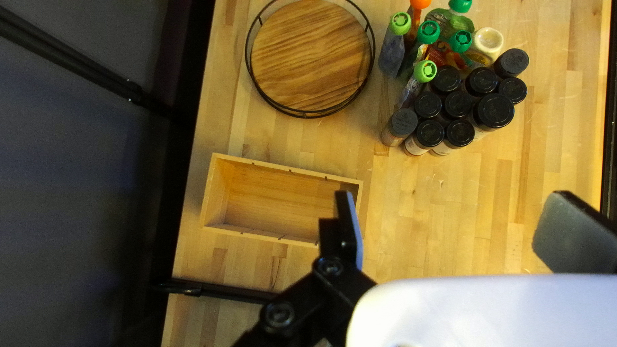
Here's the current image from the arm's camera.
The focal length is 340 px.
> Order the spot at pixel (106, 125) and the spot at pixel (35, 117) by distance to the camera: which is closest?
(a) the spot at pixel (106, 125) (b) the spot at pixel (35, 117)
b
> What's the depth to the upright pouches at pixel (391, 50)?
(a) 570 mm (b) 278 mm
a
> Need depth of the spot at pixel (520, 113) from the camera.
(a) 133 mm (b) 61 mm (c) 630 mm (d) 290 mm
c
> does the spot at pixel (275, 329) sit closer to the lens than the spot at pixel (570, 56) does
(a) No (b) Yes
b
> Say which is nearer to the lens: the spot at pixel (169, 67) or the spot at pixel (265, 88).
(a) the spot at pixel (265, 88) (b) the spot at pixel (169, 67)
a
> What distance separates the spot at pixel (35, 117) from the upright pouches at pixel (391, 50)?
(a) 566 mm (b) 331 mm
a
